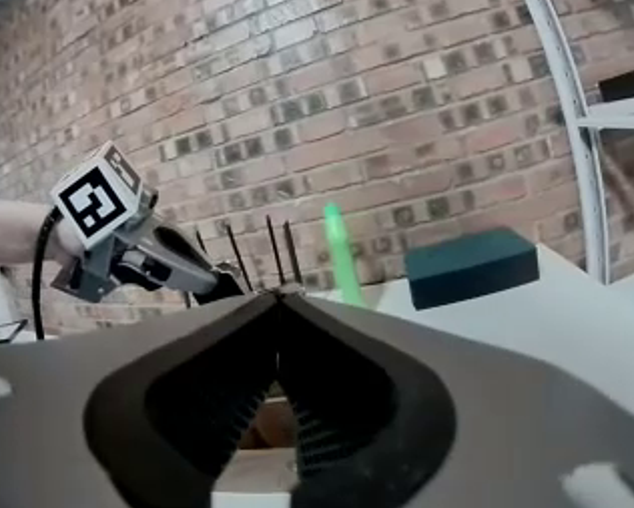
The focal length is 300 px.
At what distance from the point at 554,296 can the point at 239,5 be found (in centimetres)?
90.9

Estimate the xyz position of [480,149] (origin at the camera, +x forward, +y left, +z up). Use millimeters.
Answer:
(590, -357, 202)

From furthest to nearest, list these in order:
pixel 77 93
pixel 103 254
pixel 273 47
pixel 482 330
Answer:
1. pixel 77 93
2. pixel 273 47
3. pixel 482 330
4. pixel 103 254

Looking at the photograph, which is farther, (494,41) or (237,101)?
(237,101)

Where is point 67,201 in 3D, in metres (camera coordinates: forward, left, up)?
(0.222, 0.223, 0.032)

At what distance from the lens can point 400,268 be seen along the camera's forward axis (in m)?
0.71

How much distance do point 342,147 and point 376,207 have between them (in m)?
0.16

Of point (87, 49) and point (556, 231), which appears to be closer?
point (556, 231)

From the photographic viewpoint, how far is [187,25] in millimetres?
602

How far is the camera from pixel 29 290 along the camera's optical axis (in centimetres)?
111.5

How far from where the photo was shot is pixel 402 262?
0.71 m

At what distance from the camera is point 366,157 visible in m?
0.65

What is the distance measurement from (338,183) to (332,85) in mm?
226

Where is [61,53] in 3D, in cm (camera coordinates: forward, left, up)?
(70.0, 93.3, 64.8)

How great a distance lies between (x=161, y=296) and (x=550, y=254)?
1.00m

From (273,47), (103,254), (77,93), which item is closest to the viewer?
(103,254)

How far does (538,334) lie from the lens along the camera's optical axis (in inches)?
15.83

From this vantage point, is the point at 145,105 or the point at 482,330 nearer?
the point at 482,330

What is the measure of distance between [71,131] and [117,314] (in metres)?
0.66

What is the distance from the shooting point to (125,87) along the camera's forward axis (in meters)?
0.70

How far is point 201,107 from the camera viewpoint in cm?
67.7

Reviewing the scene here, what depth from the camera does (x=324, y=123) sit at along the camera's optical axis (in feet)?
2.09

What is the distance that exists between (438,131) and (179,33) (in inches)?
28.31
